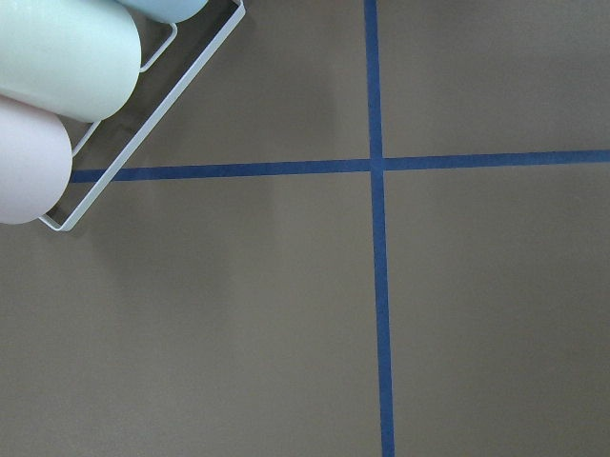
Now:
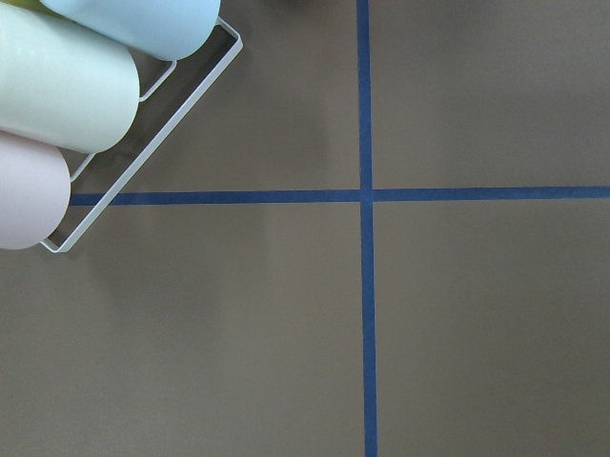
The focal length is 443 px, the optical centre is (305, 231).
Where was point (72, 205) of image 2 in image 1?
[73, 182]
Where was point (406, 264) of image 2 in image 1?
[419, 234]
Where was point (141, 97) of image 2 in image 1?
[142, 67]
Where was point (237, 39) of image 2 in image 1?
[239, 5]
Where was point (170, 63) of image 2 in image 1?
[170, 30]
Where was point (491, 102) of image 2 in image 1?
[503, 65]
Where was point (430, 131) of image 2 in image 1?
[441, 97]
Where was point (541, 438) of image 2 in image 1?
[561, 408]
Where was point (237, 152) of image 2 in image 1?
[242, 123]
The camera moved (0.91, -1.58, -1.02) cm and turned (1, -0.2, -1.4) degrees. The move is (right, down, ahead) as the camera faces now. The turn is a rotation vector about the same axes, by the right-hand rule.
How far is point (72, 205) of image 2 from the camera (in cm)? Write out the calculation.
Match in image 1: (73, 182)
Lens distortion: small
Without the rotation = (73, 182) rotated by (-1, 0.2, 1.4) degrees = (77, 184)
Shift in y = 184 - 205 = -21 px
Pixels from centre = 184 - 231 = -47 px
Depth = (focal length × move down - pixels from centre × move ahead) / shift = (443 × (-1.58) - (-47) × (-1.02)) / (-21) = (-699.94 - 47.94) / (-21) = -747.88 / (-21) = 35.6 cm
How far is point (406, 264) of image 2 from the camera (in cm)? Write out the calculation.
Match in image 1: (419, 234)
Lens distortion: small
Without the rotation = (419, 234) rotated by (-1, 0.2, 1.4) degrees = (420, 245)
Shift in y = 245 - 264 = -19 px
Pixels from centre = 245 - 231 = 14 px
Depth = (focal length × move down - pixels from centre × move ahead) / shift = (443 × (-1.58) - 14 × (-1.02)) / (-19) = (-699.94 - (-14.28)) / (-19) = -685.66 / (-19) = 36.1 cm
